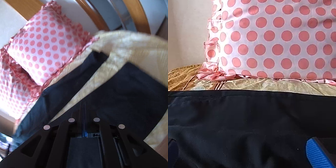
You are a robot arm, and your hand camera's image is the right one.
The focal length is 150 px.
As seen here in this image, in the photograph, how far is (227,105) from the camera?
296 millimetres

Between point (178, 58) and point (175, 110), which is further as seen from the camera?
point (178, 58)

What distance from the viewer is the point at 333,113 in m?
0.265

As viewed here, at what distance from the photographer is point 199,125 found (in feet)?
0.791

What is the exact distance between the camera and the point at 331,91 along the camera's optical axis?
352mm

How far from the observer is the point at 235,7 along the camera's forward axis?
0.387 m

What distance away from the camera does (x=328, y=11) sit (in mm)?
346

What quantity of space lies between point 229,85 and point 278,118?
0.575ft

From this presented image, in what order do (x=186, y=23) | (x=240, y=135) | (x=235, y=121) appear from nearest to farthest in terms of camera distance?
(x=240, y=135) → (x=235, y=121) → (x=186, y=23)

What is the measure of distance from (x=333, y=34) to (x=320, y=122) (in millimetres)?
247

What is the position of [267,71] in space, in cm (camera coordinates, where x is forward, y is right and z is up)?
(40.7, 4.0, 3.3)

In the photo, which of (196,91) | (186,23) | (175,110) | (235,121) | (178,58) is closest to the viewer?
(235,121)

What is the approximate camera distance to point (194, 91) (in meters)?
0.346

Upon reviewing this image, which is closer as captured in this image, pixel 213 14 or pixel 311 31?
pixel 311 31

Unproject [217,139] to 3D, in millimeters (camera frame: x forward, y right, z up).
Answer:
(189, -45, -71)

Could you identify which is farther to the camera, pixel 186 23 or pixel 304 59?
pixel 186 23

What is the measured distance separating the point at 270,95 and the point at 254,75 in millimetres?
118

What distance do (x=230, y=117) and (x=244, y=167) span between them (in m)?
0.114

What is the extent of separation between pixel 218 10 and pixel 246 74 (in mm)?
241

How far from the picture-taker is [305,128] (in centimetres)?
23.6

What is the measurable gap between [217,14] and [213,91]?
0.275 metres

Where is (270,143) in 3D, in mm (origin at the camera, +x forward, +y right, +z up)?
(178, 23, -72)

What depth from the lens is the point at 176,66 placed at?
0.608 metres
